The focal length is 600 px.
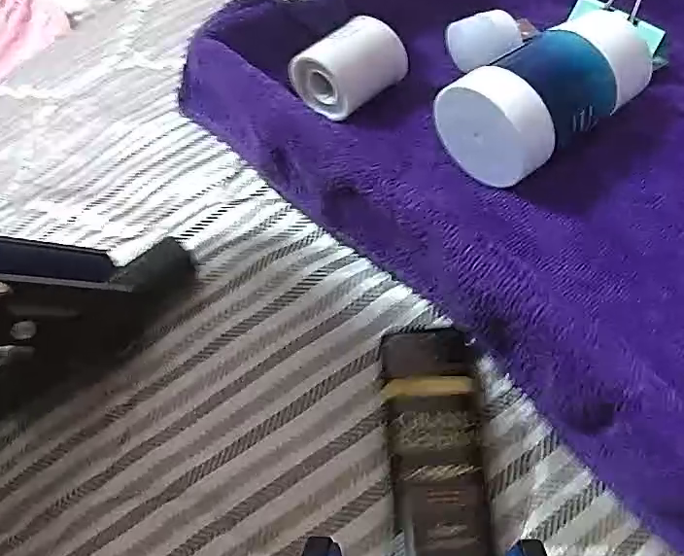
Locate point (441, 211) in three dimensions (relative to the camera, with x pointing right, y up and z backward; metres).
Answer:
(0.022, 0.015, -0.135)

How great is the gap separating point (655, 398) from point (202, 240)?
14.7cm

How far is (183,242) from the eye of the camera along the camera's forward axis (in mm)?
198

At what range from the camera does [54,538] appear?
5.47 inches

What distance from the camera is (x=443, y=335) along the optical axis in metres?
0.148

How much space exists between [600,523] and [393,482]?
5.0cm

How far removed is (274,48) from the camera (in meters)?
0.215

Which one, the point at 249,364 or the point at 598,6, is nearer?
the point at 249,364

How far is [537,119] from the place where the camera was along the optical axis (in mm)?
159

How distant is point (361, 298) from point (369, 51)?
0.091 meters

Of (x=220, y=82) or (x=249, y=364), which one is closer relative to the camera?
(x=249, y=364)

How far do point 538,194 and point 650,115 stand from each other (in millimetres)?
66

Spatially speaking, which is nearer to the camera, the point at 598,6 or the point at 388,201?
the point at 388,201

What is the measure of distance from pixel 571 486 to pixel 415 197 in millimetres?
77

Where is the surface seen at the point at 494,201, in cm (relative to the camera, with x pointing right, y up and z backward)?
(4.5, 2.4, -17.8)

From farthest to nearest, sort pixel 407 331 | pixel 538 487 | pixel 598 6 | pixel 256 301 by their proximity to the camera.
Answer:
1. pixel 598 6
2. pixel 256 301
3. pixel 407 331
4. pixel 538 487

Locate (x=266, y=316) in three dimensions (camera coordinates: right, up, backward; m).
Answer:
(-0.022, -0.011, -0.172)

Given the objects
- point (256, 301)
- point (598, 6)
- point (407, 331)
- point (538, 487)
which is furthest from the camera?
point (598, 6)

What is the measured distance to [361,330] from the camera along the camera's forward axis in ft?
0.536

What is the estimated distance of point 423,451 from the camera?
129 mm

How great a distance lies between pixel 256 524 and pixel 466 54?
17.9cm

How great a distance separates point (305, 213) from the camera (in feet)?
0.622

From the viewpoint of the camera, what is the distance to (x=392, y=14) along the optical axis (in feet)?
0.772
